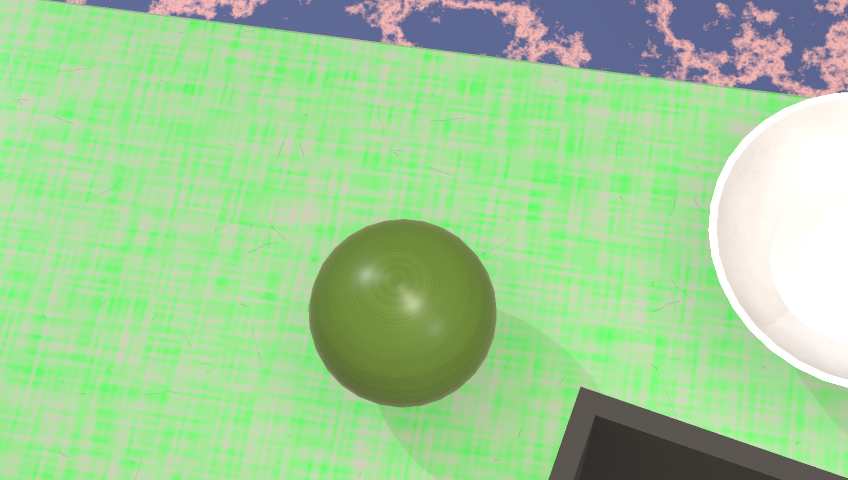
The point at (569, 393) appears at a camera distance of 0.560 m.
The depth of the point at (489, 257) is 0.584 m.
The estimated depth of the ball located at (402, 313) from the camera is 0.502 m.
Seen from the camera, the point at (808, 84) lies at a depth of 1.339 m.
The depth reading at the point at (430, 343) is 0.504 m.
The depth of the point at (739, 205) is 0.565 m.
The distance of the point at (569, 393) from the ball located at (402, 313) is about 0.095 m.
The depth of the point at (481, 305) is 0.517 m.
